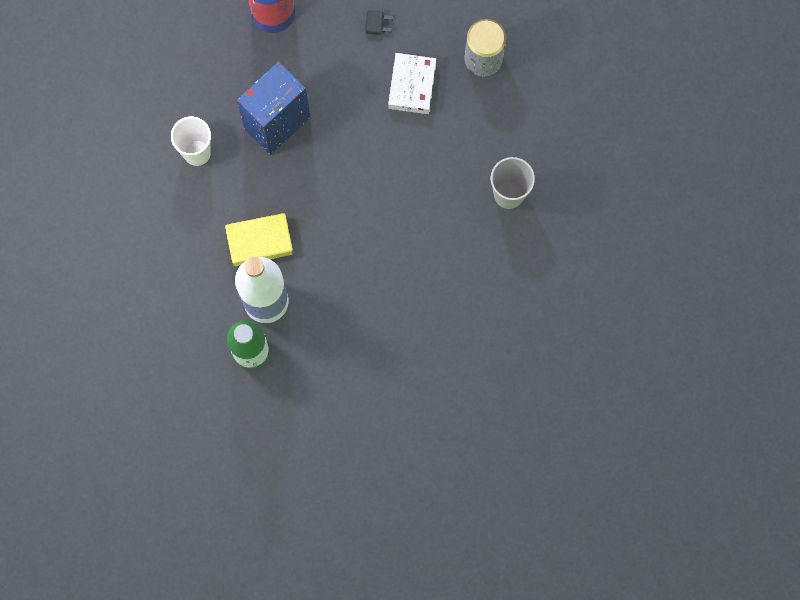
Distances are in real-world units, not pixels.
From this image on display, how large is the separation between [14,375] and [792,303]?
4.321ft

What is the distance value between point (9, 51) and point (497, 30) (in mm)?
847

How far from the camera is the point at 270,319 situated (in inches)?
135.20

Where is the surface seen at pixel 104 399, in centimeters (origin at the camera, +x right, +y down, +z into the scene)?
(-49.5, 16.7, 343.8)

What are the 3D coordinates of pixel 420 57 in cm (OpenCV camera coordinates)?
(3.5, -41.6, 351.8)

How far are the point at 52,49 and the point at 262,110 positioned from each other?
44.8cm

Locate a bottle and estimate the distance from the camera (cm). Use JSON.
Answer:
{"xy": [262, 289], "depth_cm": 324.9}

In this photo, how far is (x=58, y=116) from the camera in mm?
3527

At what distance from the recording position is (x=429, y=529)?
3.40 meters

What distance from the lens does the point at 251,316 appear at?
3442 mm

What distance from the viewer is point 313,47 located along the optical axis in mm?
3551

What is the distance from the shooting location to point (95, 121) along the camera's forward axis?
3526 mm

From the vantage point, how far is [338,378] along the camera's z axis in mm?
3445

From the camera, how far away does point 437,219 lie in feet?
11.47

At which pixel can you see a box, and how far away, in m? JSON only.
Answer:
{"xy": [274, 108], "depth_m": 3.342}

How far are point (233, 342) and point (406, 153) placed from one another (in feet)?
1.55
